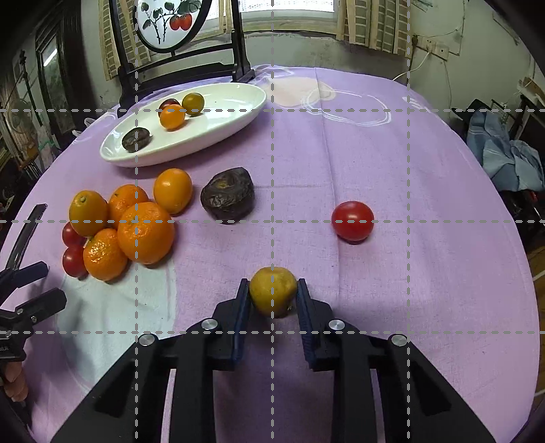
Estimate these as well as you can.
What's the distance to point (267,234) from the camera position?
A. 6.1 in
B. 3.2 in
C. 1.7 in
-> A. 6.1 in
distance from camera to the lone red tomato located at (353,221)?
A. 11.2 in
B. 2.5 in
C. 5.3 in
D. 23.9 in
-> C. 5.3 in
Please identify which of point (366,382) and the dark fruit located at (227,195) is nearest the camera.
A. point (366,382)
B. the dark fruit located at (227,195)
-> A. point (366,382)
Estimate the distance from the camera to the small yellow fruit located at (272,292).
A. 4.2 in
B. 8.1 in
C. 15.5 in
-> A. 4.2 in
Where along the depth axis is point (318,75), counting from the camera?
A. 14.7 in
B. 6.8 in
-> A. 14.7 in
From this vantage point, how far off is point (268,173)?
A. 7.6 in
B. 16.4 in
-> A. 7.6 in
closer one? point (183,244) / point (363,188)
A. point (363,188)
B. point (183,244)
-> B. point (183,244)
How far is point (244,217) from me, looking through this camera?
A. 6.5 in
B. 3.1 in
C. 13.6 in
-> A. 6.5 in
